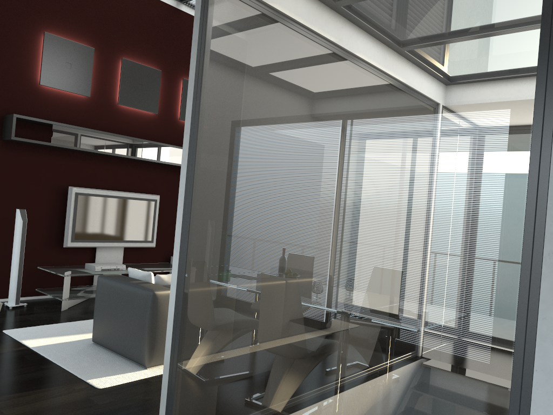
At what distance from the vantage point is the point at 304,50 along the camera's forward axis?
83.6 inches

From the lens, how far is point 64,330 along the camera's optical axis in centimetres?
487

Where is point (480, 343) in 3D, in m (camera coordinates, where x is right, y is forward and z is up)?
(0.67, 1.56, -0.44)

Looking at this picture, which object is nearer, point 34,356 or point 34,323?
point 34,356

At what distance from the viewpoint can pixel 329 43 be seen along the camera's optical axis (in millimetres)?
2036

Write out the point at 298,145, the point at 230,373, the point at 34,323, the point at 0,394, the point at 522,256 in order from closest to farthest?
the point at 522,256 < the point at 298,145 < the point at 230,373 < the point at 0,394 < the point at 34,323

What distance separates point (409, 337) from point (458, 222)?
45 centimetres

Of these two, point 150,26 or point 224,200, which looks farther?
point 150,26

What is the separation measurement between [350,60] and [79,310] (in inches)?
199

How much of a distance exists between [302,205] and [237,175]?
1.41ft

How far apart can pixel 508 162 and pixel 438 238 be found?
337mm

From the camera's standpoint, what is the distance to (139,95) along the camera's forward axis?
7.16m

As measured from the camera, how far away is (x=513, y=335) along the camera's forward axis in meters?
1.50

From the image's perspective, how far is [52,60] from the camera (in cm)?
617

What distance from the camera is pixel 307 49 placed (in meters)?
2.11

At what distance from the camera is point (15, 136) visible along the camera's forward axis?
5.94m

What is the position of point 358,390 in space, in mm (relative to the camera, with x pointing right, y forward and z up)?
(315, 1845, -704)

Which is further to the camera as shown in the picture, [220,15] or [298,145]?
[220,15]

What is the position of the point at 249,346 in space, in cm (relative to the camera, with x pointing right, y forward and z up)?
(-12, 223, -65)

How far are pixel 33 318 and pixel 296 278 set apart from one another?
4.32 m

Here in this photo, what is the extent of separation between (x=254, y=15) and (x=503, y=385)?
6.25ft

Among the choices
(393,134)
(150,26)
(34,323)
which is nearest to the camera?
(393,134)

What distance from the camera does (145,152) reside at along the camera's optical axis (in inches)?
276
